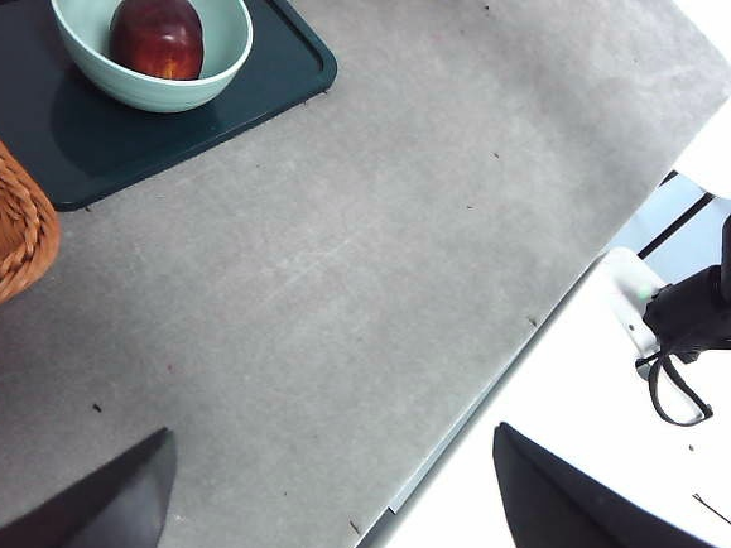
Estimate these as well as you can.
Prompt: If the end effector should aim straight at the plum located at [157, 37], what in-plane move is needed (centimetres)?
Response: 11.0 centimetres to the left, 10.0 centimetres up

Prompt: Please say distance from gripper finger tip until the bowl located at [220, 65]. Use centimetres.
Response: 34.2 centimetres

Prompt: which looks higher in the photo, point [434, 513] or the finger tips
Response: the finger tips

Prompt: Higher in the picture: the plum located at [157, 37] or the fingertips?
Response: the plum located at [157, 37]

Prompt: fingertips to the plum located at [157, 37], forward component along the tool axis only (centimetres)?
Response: 28.1 centimetres

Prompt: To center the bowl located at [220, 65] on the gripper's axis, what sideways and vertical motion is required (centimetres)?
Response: 8.0 centimetres to the left, 8.6 centimetres up

